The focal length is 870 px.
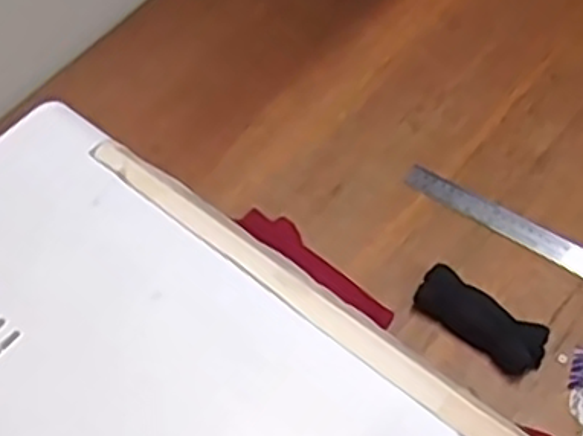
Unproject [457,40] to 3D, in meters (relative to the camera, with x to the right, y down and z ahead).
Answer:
(0.193, -0.207, 1.007)

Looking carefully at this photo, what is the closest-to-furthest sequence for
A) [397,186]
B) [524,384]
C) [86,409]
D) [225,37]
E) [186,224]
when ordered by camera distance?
[86,409]
[186,224]
[524,384]
[397,186]
[225,37]

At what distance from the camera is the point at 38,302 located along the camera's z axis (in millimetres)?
661

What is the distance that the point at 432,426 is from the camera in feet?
1.941

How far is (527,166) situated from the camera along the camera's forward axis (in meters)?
0.886

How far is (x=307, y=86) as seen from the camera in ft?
3.178

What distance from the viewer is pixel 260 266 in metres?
0.663

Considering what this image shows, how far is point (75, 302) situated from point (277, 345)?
0.496 ft

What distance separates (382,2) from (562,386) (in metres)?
0.505

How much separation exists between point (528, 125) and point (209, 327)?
0.473 meters

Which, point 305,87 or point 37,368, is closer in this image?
point 37,368

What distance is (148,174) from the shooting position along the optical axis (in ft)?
2.341

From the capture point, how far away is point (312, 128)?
3.073 feet

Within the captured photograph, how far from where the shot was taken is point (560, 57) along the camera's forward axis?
3.221 feet

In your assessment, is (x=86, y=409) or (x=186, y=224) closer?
(x=86, y=409)

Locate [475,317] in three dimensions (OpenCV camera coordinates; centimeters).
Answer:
(16.7, 9.1, 77.7)

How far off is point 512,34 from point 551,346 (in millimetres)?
401

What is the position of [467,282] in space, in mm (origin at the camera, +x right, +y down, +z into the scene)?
(170, 63, 831)

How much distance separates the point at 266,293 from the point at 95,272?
127 millimetres

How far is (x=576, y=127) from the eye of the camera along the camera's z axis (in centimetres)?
93.3

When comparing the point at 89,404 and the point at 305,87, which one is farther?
the point at 305,87

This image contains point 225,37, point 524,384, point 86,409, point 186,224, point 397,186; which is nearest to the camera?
point 86,409

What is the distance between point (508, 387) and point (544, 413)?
0.127 ft
